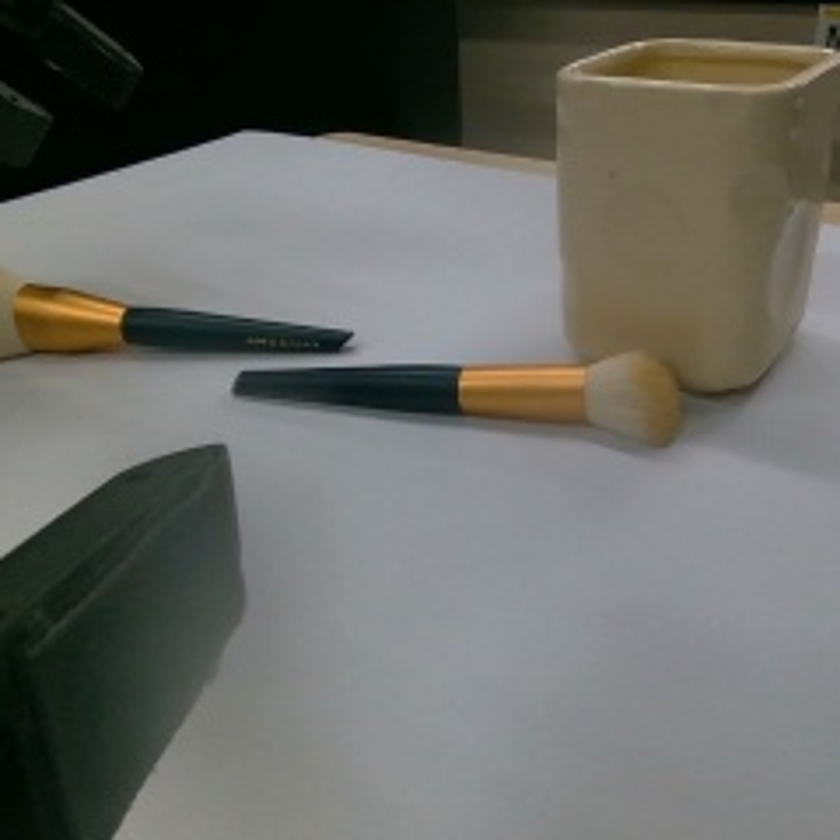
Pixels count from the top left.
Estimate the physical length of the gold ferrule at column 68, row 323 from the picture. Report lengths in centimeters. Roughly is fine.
4
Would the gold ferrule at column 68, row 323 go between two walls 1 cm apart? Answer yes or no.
No
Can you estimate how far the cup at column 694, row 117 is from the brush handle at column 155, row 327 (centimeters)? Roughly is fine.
24
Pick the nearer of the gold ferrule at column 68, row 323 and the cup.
cup
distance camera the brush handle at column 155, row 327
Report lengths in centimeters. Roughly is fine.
32
